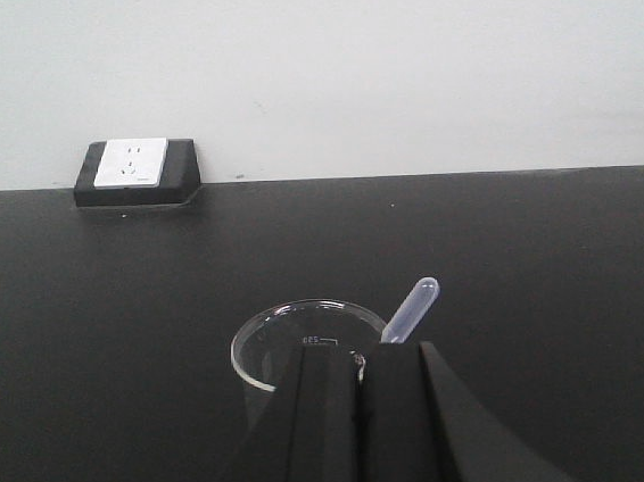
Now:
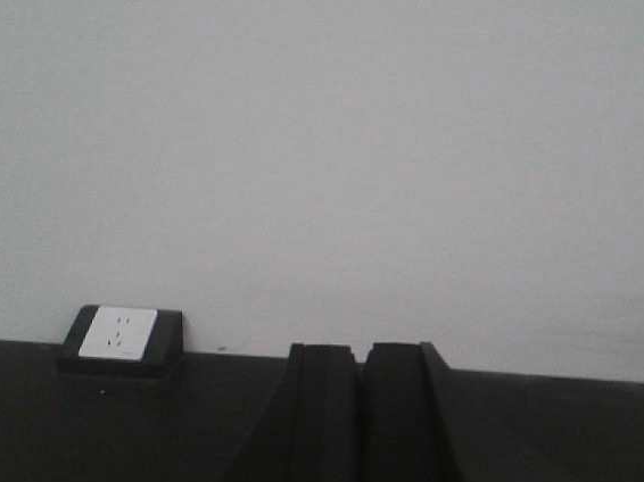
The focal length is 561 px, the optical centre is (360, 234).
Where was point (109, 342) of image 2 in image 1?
[123, 171]
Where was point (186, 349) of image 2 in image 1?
[203, 180]
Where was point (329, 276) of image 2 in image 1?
[340, 83]
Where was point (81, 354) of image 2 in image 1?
[96, 184]
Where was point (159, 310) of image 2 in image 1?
[169, 139]
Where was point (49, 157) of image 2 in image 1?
out of view
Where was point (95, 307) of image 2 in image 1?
[103, 142]
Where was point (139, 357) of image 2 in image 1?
[155, 182]
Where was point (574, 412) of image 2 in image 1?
[612, 187]
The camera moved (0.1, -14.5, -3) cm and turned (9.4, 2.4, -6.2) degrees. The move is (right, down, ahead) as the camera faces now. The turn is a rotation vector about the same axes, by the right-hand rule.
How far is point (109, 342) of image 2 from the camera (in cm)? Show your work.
Same point in image 1: (123, 171)
Lens distortion: small
Without the rotation = (123, 171) rotated by (-9.4, -2.4, 6.2) degrees = (100, 236)
Disparity in y = 236 - 342 = -106 px
Pixels from centre = 236 - 234 = 2 px
Depth = (focal length * move down - pixels from centre * move ahead) / disparity = (561 * (-14.5) - 2 * (-3)) / (-106) = (-8134.5 - (-6)) / (-106) = -8128.5 / (-106) = 76.7 cm
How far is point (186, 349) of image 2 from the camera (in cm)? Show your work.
Same point in image 1: (203, 180)
Lens distortion: small
Without the rotation = (203, 180) rotated by (-9.4, -2.4, 6.2) degrees = (180, 254)
Disparity in y = 254 - 349 = -95 px
Pixels from centre = 254 - 234 = 20 px
Depth = (focal length * move down - pixels from centre * move ahead) / disparity = (561 * (-14.5) - 20 * (-3)) / (-95) = (-8134.5 - (-60)) / (-95) = -8074.5 / (-95) = 85.0 cm
